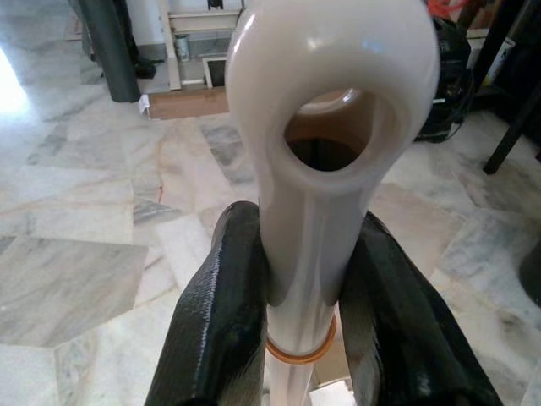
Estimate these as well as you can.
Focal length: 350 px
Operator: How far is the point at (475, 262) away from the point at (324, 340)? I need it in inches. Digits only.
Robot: 42.0
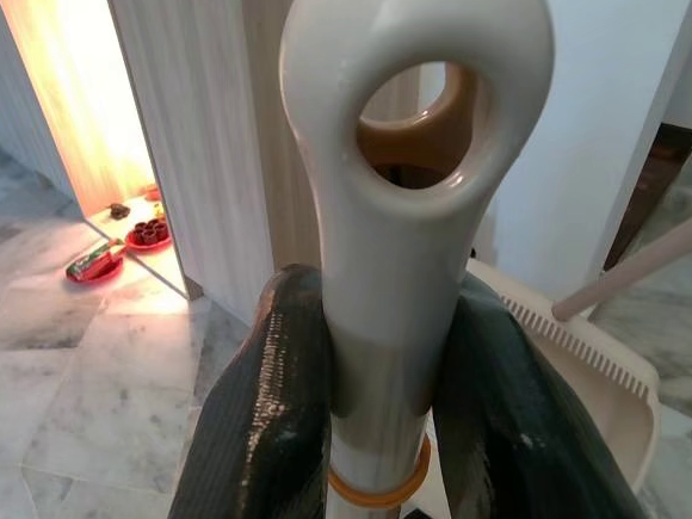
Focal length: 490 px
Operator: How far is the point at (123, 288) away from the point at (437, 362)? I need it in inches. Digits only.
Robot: 55.0
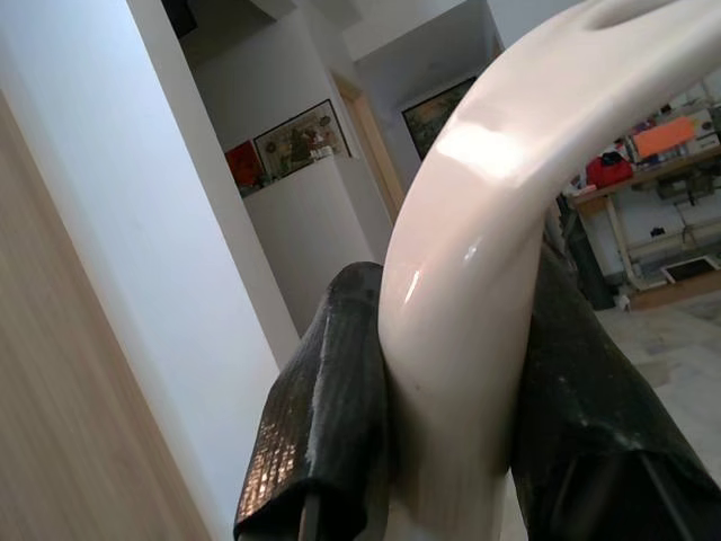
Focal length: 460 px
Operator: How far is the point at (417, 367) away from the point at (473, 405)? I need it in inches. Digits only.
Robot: 0.4
